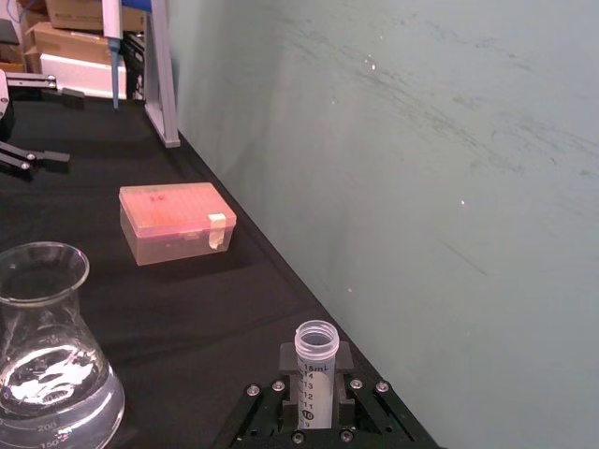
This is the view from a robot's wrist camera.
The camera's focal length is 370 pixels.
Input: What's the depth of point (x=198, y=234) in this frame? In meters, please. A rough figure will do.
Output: ~0.43 m.
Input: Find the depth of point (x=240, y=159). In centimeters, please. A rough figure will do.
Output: ~124 cm.
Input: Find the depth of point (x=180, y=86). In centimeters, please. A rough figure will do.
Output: ~154 cm.
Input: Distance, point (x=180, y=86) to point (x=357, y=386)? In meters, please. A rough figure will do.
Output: ~1.63 m.
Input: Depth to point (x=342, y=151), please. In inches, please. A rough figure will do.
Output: ~34 in.
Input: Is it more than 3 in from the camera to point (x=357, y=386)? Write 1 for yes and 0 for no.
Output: 1
